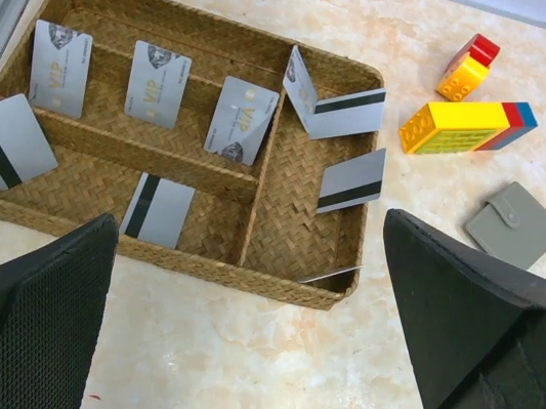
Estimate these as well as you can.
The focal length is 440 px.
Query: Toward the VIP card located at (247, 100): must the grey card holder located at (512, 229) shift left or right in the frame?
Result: left
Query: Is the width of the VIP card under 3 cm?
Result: no
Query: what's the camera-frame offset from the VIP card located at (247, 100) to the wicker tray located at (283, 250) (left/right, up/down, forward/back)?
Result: right 3.5 cm, down 14.6 cm and forward 0.6 cm
